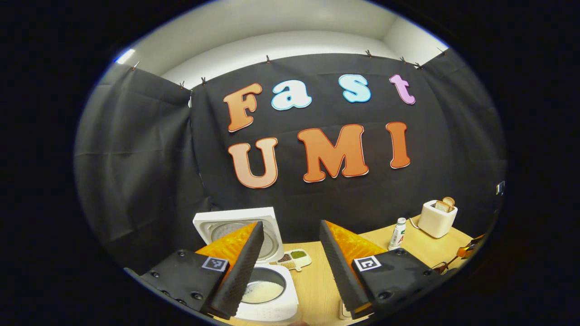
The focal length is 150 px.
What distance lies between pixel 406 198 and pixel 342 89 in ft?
2.73

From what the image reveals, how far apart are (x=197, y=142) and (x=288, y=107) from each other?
0.71m

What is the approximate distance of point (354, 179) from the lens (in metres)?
0.71

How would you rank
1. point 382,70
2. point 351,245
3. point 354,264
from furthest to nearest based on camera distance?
point 382,70, point 351,245, point 354,264

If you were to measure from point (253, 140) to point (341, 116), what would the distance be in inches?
20.82

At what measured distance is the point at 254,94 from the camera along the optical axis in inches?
31.94

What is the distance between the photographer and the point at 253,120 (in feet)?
2.70

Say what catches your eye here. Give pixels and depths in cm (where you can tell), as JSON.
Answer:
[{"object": "toaster", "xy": [437, 218]}, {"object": "rice cooker", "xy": [267, 296]}, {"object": "small divided dish", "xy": [295, 259], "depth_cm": 52.7}, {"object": "bottle", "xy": [398, 233], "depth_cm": 39.6}]

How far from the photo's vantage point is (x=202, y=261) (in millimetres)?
61

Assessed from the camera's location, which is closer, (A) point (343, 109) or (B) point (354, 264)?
(B) point (354, 264)

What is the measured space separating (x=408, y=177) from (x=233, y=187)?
1121mm

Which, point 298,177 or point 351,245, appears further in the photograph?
point 298,177

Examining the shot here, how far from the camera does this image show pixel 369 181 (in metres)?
0.69

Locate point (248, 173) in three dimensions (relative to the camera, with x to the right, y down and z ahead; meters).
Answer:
(-0.241, 0.059, 0.851)

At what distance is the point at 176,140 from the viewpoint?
2.402 ft

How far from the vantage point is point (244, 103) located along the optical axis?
2.730 ft

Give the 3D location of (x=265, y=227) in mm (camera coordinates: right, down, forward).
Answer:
(-59, 181, 334)

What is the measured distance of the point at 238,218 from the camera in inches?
12.55
